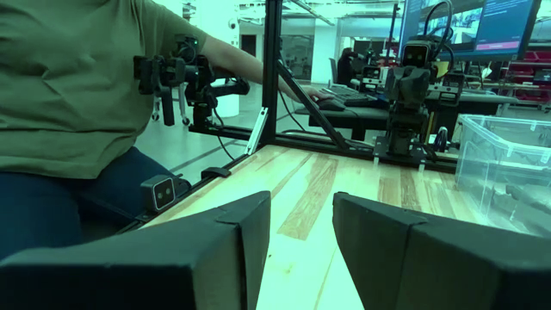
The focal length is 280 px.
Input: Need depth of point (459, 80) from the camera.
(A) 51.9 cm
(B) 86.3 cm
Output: A
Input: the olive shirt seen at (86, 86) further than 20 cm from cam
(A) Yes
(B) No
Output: A
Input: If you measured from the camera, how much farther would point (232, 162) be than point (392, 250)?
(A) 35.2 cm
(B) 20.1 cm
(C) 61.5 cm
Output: C
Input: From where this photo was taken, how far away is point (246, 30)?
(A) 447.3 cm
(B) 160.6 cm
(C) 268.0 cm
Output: A
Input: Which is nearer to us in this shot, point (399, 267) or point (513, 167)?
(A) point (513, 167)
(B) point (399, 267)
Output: B
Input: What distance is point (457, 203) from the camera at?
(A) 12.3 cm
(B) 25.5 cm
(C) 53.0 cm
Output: C
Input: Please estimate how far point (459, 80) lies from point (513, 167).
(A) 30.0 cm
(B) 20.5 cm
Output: B
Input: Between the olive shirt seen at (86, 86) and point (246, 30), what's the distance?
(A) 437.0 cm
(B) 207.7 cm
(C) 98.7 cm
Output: A
